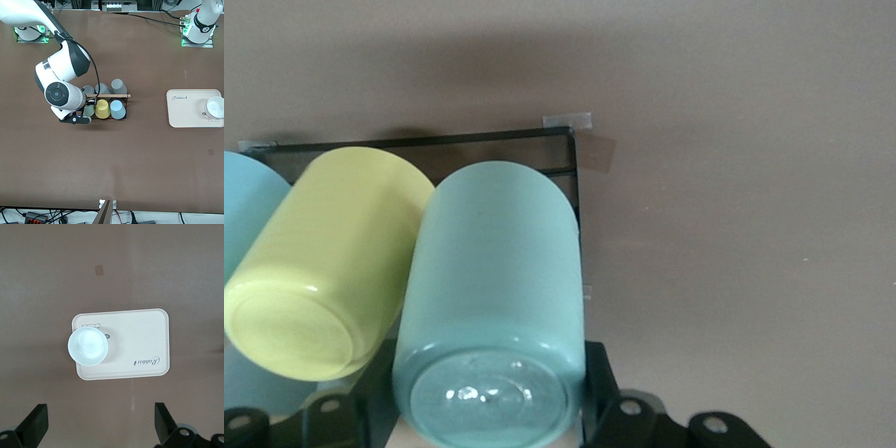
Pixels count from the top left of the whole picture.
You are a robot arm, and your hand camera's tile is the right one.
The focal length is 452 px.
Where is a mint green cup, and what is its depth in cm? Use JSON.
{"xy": [488, 302], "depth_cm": 12.8}
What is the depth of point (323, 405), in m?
0.114
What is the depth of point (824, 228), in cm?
30.5
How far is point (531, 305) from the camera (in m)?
0.131
